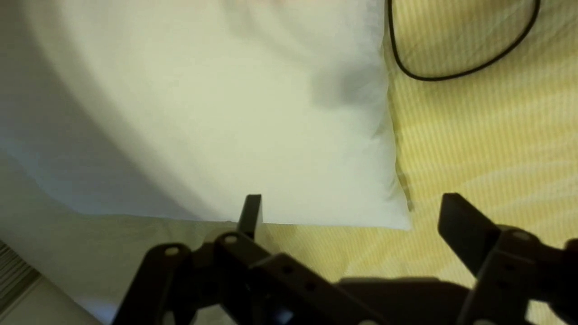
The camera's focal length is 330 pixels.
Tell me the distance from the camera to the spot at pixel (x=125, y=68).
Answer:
I'd say 36.5 centimeters.
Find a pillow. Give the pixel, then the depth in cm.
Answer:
(x=248, y=113), 36.9 centimeters
